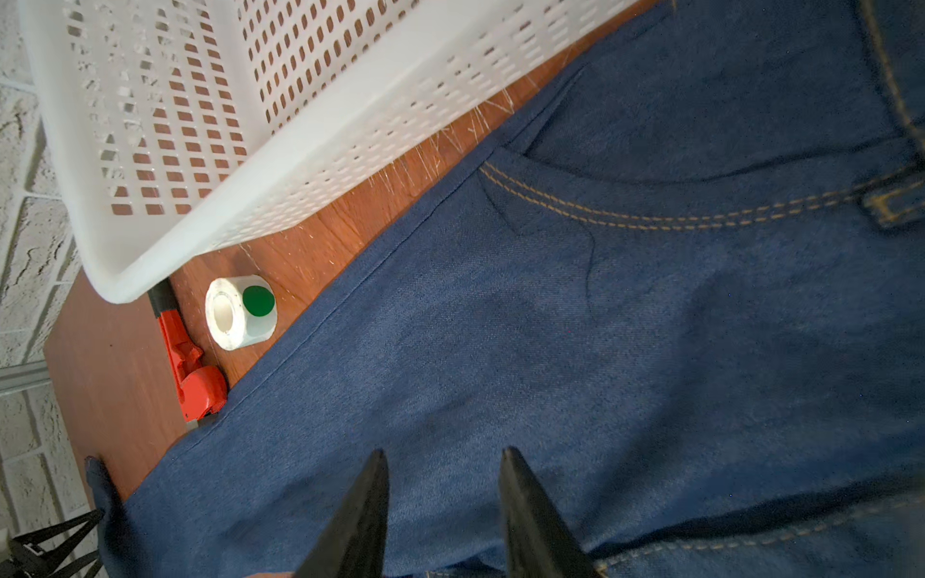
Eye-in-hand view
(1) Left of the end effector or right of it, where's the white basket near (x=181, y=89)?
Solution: The answer is left.
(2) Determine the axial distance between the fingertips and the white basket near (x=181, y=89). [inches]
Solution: It's 7.4 in.
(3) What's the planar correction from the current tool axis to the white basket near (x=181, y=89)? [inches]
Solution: To line the gripper up with the white basket near (x=181, y=89) in its own frame, it should move 6.8 in to the left and 3.9 in up.
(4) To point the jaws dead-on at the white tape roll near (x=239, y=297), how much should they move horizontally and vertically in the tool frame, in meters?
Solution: Aligning the claw with the white tape roll near (x=239, y=297) in the gripper frame takes 0.152 m to the left and 0.031 m down.
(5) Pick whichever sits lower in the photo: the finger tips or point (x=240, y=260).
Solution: The finger tips are lower in the photo.
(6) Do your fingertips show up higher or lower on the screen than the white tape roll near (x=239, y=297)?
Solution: In the photo, the fingertips appear lower than the white tape roll near (x=239, y=297).
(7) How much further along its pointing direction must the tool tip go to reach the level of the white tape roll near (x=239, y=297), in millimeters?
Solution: 151 mm in the pointing direction.
